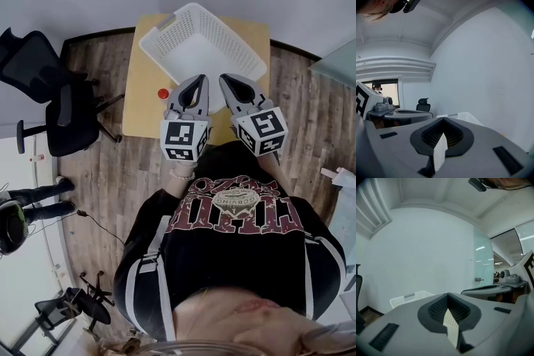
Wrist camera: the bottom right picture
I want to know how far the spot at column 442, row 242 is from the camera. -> Approx. 35.9 in
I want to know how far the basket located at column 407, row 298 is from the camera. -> Approx. 10.1 in
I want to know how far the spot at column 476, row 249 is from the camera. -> Approx. 43.5 in
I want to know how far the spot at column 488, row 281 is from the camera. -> Approx. 45.8 in
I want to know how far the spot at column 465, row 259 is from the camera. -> Approx. 41.0 in
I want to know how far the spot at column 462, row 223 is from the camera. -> Approx. 44.1 in
